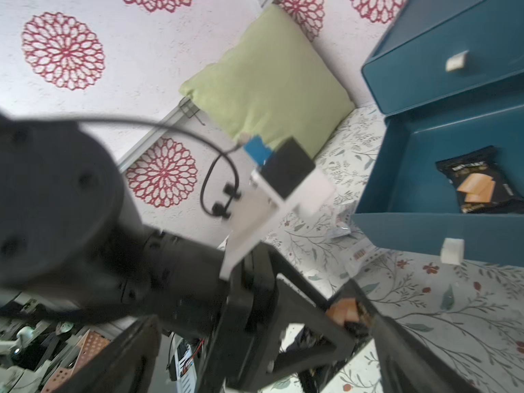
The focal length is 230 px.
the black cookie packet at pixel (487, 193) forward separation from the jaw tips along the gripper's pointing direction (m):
0.15
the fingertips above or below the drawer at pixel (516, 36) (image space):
below
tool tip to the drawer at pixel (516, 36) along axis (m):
0.18
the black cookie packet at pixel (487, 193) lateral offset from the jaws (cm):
right 22
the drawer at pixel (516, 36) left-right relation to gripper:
right
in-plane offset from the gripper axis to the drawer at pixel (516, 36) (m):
right 0.22, up 0.12
